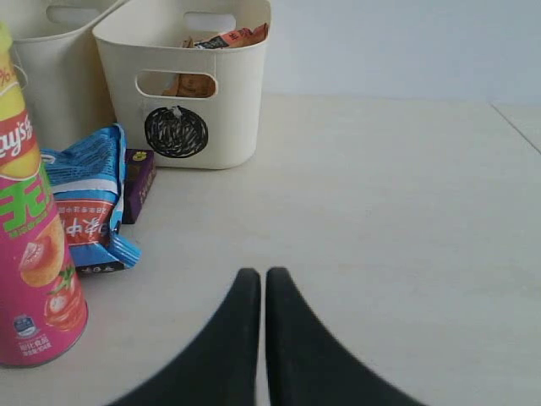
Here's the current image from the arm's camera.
Input: What distance separates the spot at (x=84, y=86) from the spot at (x=315, y=321), in metres?
Output: Somewhere around 0.436 m.
Input: Is the spot at (x=383, y=153) or is the spot at (x=407, y=379) the farther one from the camera?
Output: The spot at (x=383, y=153) is further away.
Input: Give me the difference in range between the spot at (x=84, y=86) and the spot at (x=397, y=342), the first being farther. (in metres)
Output: Around 0.144 m, I think.
Input: depth of the spot at (x=73, y=90)
(in metres)
Output: About 0.438 m from the camera.
Input: Say the depth of the spot at (x=315, y=321). (in metres)
Output: It's roughly 0.088 m from the lens.
Input: how far away is the spot at (x=495, y=130) from the camera in this shot
(in metres)
Output: I'd estimate 0.582 m.
Input: Estimate, in the real 3D scene, the distance from the spot at (x=73, y=90) to the spot at (x=495, y=130). (in metres)
Output: My estimate is 0.537 m.
Input: Compute the norm of the vector from the spot at (x=407, y=379) to the spot at (x=383, y=153). (in metres)
Output: Roughly 0.299 m in a straight line.
